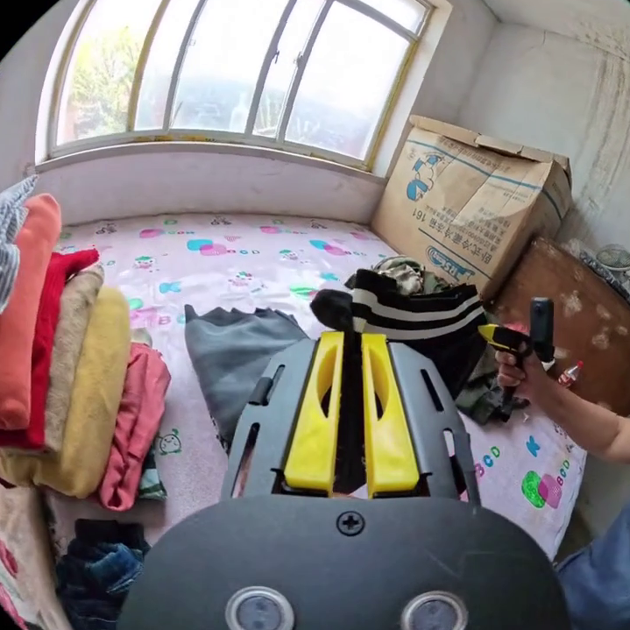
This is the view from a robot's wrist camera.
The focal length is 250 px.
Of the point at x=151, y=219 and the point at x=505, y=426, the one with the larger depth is the point at x=151, y=219.
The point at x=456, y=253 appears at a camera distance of one hundred twenty-four centimetres.
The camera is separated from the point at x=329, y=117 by one hundred forty-five centimetres.
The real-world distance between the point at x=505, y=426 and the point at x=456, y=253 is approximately ninety-six centimetres.
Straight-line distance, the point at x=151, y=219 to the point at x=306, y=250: ninety-one centimetres.
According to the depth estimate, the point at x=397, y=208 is one hundred fifty-nine centimetres from the camera.
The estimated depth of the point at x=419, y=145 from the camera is one hundred thirty-six centimetres.
